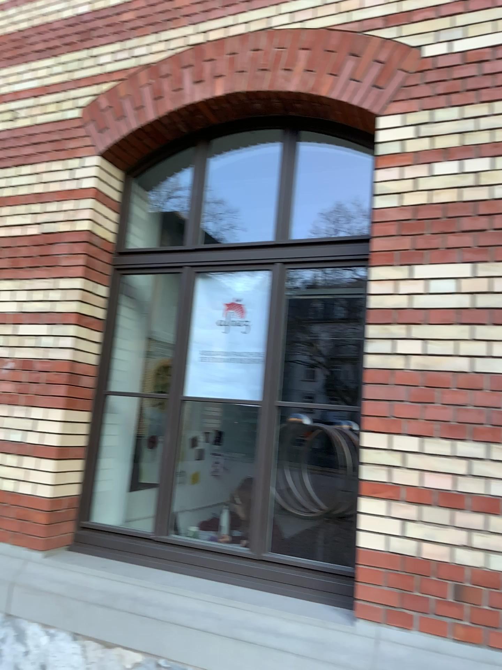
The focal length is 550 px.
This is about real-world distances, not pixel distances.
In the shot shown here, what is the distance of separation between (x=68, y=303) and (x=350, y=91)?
1985 mm

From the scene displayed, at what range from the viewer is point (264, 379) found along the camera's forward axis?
9.78 ft

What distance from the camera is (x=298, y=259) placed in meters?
3.04

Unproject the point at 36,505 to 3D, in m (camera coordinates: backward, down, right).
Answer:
(-3.09, 0.99, -1.19)

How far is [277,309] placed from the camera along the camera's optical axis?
302 cm

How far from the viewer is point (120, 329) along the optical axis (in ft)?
12.6

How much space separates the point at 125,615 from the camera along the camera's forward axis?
105 inches

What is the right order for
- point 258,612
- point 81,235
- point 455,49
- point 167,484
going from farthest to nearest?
point 81,235 → point 167,484 → point 455,49 → point 258,612

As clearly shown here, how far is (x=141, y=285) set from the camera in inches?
166

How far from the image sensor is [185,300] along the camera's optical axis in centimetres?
331

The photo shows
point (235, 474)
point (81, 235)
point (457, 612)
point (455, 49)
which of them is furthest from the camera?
point (235, 474)

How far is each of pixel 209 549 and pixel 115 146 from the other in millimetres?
2441

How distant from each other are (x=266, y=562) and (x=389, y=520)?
72cm

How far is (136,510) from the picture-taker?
13.2 ft

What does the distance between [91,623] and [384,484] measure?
158cm

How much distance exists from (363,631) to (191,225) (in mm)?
2719

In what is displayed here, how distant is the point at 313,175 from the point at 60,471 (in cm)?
285

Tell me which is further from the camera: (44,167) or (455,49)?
(44,167)

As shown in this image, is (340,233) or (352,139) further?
(340,233)

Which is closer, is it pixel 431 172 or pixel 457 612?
pixel 457 612

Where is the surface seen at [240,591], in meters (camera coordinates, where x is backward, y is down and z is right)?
(-2.63, 1.25, -0.05)

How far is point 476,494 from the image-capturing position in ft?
7.45

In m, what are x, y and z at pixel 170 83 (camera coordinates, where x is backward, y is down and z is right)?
(-3.30, -1.45, -0.48)
